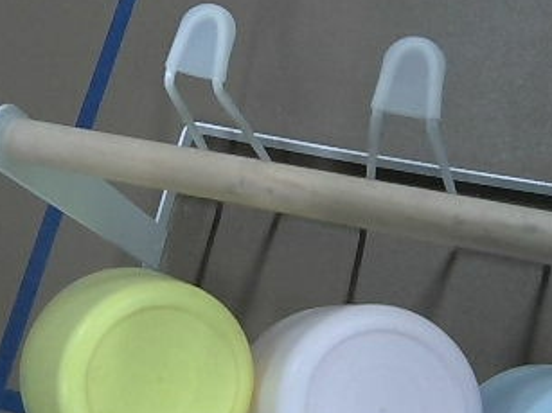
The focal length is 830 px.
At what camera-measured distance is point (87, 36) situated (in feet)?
1.500

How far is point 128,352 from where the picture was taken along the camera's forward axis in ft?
0.777

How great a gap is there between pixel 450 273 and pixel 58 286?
19.2 centimetres

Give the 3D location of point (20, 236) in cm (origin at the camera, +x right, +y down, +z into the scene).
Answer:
(-13.1, 1.5, 43.1)

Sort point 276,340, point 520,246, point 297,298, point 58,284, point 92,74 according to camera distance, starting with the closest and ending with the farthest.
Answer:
point 520,246 → point 276,340 → point 297,298 → point 58,284 → point 92,74

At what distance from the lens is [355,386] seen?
22.6 centimetres

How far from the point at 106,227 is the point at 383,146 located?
0.479 feet

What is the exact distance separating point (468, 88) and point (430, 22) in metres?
0.042

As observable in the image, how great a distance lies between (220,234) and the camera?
40.9 cm

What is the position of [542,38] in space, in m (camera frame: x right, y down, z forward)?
(0.134, -0.085, 0.413)

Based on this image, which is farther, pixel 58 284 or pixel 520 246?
pixel 58 284

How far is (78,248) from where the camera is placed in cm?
42.3

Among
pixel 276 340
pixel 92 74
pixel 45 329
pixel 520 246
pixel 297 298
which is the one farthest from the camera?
pixel 92 74

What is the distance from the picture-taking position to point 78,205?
310 millimetres

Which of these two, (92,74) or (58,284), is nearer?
(58,284)

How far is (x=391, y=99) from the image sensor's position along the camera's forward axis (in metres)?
0.249

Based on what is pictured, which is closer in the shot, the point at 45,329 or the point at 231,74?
the point at 45,329

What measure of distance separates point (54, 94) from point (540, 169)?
0.256 meters

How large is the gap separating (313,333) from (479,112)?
8.47 inches

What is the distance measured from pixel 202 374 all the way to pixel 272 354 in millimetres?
21

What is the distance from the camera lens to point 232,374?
0.242 m

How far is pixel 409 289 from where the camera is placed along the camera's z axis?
0.387 meters

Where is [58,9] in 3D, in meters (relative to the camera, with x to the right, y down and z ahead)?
(-0.123, -0.112, 0.465)
